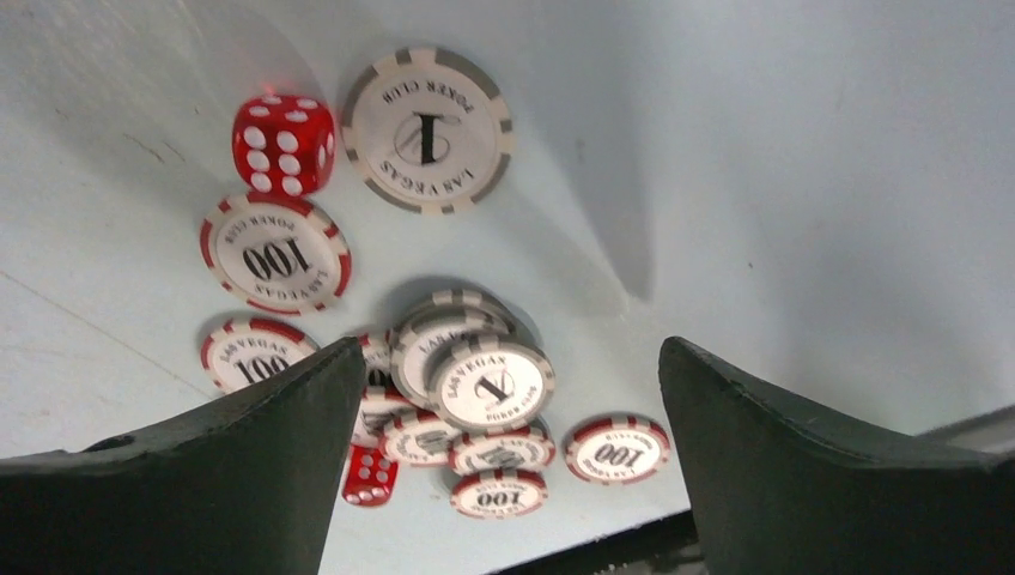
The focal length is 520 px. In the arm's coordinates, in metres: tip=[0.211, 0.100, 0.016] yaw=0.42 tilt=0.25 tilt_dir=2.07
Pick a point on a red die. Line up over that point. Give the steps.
Red die: pixel (284, 126)
Spot straight below the gripper: (509, 340)
Error right in the picture: about -0.045 m
Error up in the picture: about 0.068 m
Picture right, in the arm's axes = (cos(yaw), sin(yaw)) = (cos(0.42), sin(0.42)) = (0.913, 0.408)
Picture up, in the arm's axes = (-sin(yaw), cos(yaw)) = (-0.408, 0.913)
Move = error right * picture right + error up * picture up = -0.045 * (0.913, 0.408) + 0.068 * (-0.408, 0.913) = (-0.069, 0.044) m
Target = tip + move = (0.211, 0.100) + (-0.069, 0.044) = (0.142, 0.144) m
Length of the move = sqrt((-0.069)^2 + 0.044^2) = 0.082 m
Lined up before moving (within 0.02 m)? 0.082 >= 0.02, so no
